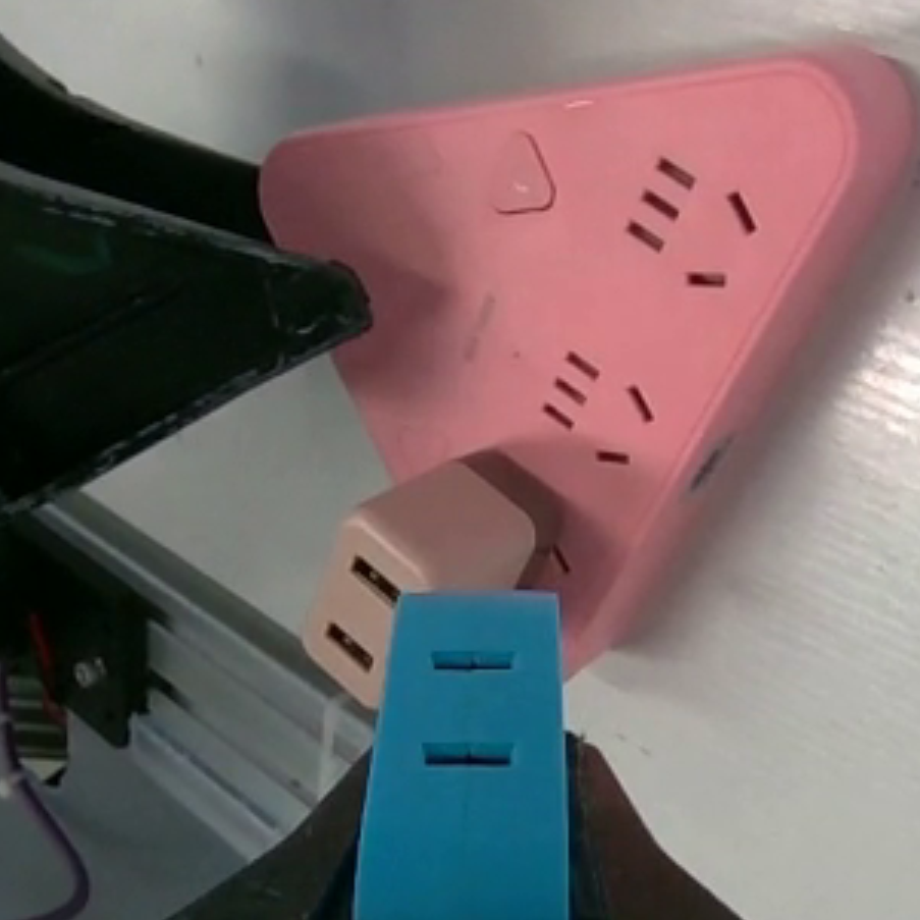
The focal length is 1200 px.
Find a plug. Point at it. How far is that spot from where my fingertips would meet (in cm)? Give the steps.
Where the fingertips would meet: at (487, 763), depth: about 14.9 cm
Plug: at (463, 527), depth: about 23.8 cm
Forward = object depth - fingertip depth = 23.8 - 14.9 = 8.9 cm
Right of the fingertips: about -0.8 cm
Down from the fingertips: about -3.6 cm
Distance = sqrt(forward^2 + right^2 + down^2) = sqrt(8.9^2 + (-0.8)^2 + (-3.6)^2) = 9.6 cm
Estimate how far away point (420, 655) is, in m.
0.113
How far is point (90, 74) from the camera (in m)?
0.381
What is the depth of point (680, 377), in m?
0.228
